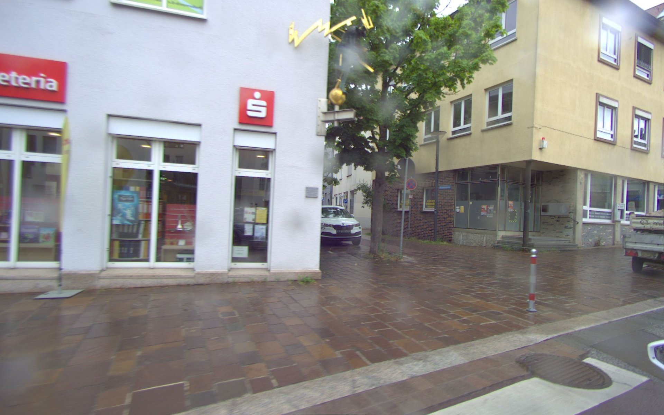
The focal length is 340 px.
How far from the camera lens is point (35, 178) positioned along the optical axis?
9.45 meters

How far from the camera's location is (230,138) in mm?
6520

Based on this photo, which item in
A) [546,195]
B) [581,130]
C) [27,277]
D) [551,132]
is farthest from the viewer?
[546,195]

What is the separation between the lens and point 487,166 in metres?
16.0

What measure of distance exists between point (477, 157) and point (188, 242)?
1263cm

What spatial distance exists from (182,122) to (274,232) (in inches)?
102

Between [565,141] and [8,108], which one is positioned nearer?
[8,108]

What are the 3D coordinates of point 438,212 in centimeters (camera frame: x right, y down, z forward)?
(523, 12, 1718)

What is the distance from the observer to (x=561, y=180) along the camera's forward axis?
1480 centimetres

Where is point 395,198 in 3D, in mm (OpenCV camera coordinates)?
(3683, -663, 20425)

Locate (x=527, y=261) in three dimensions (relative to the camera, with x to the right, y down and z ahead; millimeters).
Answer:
(2970, 754, 5226)

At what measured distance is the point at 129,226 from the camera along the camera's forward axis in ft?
21.0

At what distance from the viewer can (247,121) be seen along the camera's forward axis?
6.49m

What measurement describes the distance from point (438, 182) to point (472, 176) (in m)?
1.76

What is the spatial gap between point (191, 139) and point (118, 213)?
184 cm

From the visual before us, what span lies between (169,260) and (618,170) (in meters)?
19.0

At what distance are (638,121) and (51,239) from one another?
2365 centimetres

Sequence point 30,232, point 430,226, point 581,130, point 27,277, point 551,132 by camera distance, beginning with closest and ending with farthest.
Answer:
point 27,277 → point 30,232 → point 551,132 → point 581,130 → point 430,226

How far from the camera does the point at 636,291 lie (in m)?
8.12

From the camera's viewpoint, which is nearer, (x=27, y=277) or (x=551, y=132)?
(x=27, y=277)

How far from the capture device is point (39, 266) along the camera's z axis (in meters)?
5.84

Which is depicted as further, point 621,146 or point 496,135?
point 621,146

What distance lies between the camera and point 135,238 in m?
6.54
